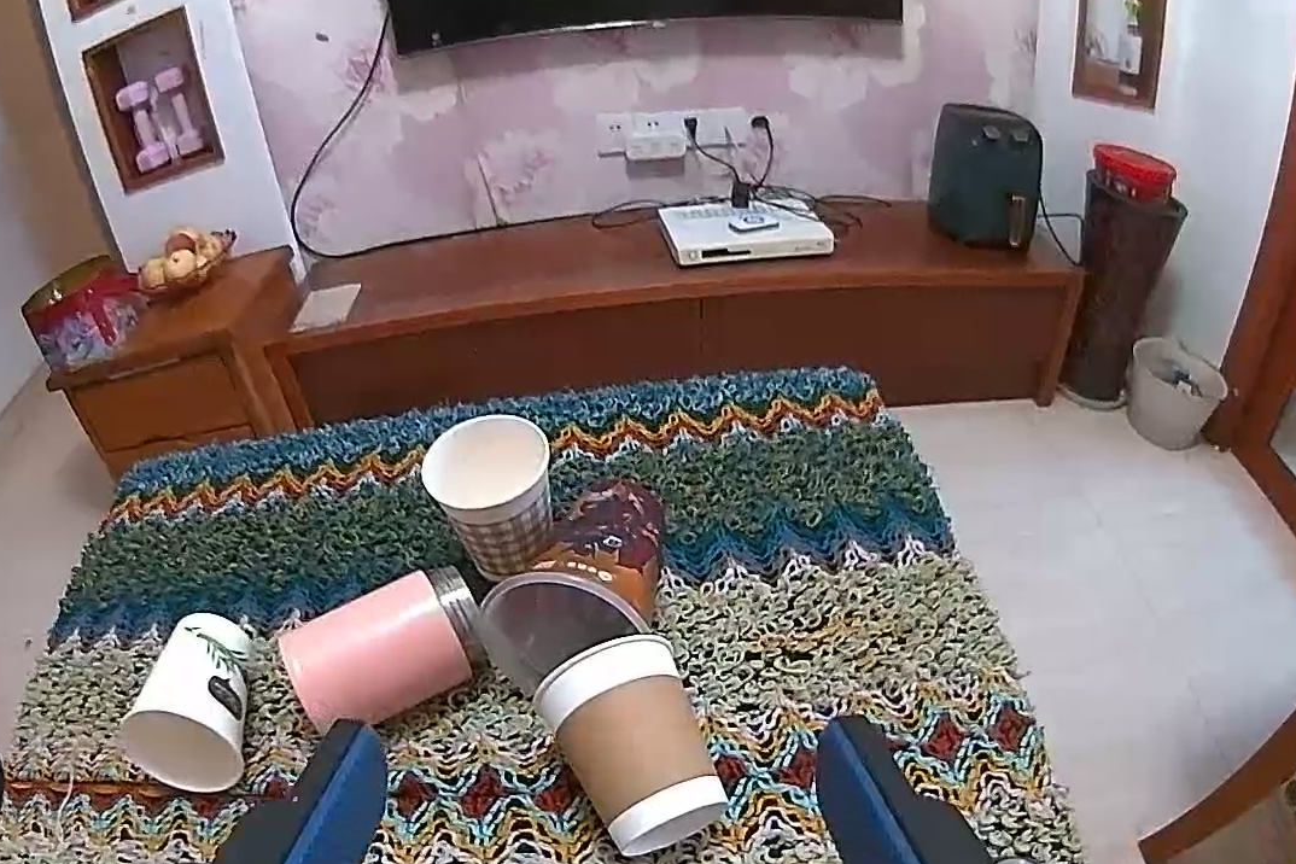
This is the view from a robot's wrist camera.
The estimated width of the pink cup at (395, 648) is 61 mm.
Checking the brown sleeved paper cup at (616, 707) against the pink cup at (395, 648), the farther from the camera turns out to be the pink cup.
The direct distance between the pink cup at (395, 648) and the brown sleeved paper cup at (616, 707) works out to 121 mm.
